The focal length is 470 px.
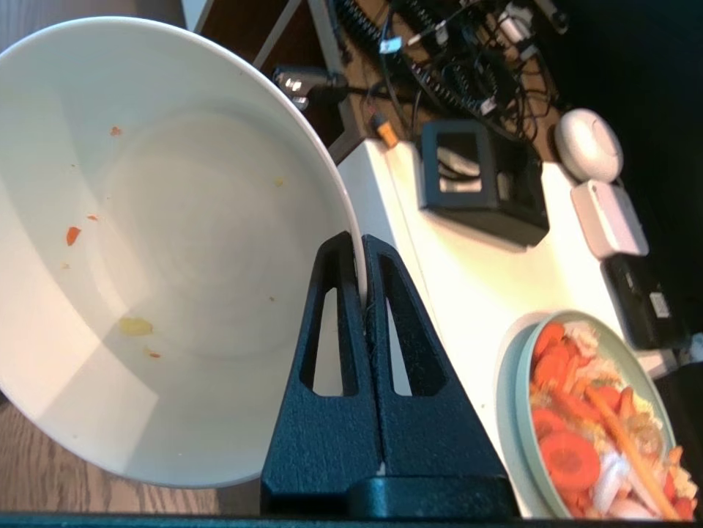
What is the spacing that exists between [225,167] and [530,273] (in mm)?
389

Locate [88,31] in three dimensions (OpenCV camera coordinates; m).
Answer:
(-0.065, -0.057, 0.112)

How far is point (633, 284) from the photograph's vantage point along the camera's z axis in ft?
1.795

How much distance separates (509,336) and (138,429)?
0.338 m

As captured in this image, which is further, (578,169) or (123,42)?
(578,169)

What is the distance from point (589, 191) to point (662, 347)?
192 millimetres

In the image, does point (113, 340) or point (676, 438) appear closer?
point (113, 340)

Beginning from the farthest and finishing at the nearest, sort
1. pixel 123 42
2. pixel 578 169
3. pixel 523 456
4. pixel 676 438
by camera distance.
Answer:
pixel 578 169, pixel 676 438, pixel 523 456, pixel 123 42

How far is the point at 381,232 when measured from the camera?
40.7 cm

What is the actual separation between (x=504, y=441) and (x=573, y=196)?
0.349 metres

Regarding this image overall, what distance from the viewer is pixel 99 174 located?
16.2 cm

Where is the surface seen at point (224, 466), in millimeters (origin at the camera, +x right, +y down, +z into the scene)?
(-41, 65, 148)

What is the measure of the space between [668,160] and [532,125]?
0.178 meters

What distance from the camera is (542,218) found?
0.452 metres

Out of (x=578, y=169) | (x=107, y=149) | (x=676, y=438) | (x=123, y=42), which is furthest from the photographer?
(x=578, y=169)

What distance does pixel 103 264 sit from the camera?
17.3 centimetres

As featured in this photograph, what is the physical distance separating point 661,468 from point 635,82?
0.503 metres

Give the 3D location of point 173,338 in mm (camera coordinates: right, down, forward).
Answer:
(-71, 30, 183)

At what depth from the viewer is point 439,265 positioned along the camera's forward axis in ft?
1.342

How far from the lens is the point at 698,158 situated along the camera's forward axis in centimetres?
60.1

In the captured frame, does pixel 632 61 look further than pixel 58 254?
Yes

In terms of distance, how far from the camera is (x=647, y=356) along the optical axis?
0.527m

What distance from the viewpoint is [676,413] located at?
0.500 meters
